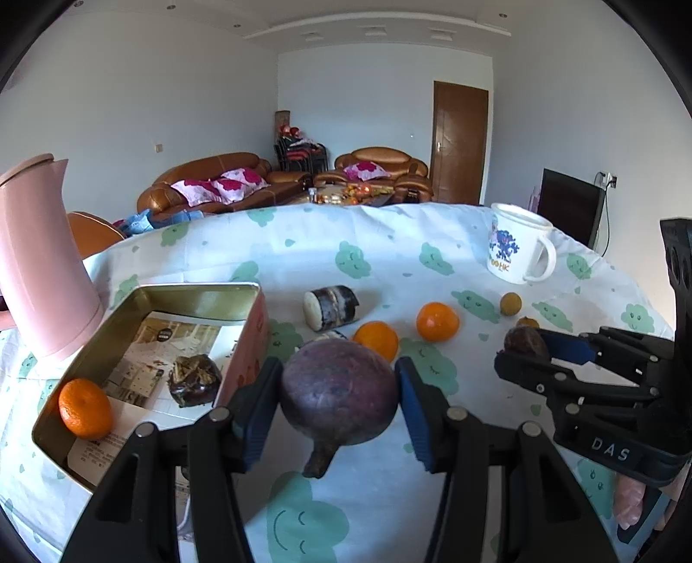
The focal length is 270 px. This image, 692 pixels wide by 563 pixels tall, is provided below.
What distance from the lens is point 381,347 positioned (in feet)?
0.630

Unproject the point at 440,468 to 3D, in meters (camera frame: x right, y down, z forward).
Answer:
(0.031, 0.052, 0.064)

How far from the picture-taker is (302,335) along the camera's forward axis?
239mm

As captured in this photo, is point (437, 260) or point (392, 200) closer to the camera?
point (437, 260)

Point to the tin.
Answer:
(242,320)

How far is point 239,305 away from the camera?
0.235 metres

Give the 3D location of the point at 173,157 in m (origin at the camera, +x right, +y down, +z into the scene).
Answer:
(-1.803, -1.513, 2.184)

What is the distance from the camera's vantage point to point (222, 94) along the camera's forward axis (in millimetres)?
2491

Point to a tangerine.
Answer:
(85, 407)

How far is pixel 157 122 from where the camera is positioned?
1804mm

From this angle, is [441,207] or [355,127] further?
[355,127]

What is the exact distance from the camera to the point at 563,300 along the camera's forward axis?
0.283 metres

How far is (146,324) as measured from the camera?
0.229 meters

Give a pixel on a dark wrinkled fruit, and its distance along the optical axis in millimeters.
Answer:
(195, 381), 155 millimeters

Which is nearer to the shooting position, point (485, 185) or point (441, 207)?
point (441, 207)

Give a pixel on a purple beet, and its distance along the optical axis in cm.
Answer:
[340,389], 9.1 cm

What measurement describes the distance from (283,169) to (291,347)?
13.606 feet

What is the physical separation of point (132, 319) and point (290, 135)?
4.274 meters

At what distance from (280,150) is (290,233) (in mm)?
4047

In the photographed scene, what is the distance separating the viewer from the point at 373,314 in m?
0.264

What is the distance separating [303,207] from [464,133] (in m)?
4.285
